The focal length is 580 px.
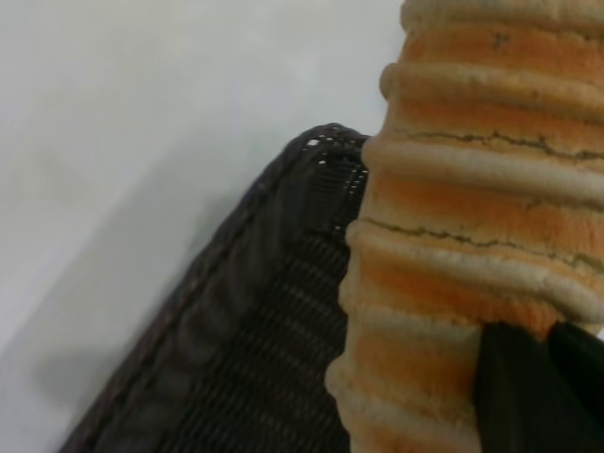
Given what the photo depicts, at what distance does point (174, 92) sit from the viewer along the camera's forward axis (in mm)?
417

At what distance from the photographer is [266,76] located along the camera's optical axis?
1.446ft

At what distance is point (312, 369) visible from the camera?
37.4 centimetres

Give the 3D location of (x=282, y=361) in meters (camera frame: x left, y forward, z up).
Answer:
(0.017, 0.370, -0.082)

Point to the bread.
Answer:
(472, 208)

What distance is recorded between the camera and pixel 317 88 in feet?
1.483

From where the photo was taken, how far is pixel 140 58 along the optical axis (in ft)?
1.360

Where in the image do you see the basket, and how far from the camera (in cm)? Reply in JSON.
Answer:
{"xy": [244, 331], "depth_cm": 36.8}

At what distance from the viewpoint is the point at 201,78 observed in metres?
0.425

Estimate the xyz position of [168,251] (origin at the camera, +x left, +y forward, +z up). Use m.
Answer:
(0.095, 0.392, -0.012)

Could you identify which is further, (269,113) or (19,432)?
(269,113)

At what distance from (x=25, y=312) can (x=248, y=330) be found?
139mm

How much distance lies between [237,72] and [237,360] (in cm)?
21.3

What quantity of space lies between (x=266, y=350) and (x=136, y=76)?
0.698ft

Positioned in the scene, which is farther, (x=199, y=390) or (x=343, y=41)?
(x=343, y=41)

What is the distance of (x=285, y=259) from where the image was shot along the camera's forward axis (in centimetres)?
38.0

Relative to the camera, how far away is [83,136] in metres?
0.391

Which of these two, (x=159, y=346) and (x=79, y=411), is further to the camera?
(x=79, y=411)
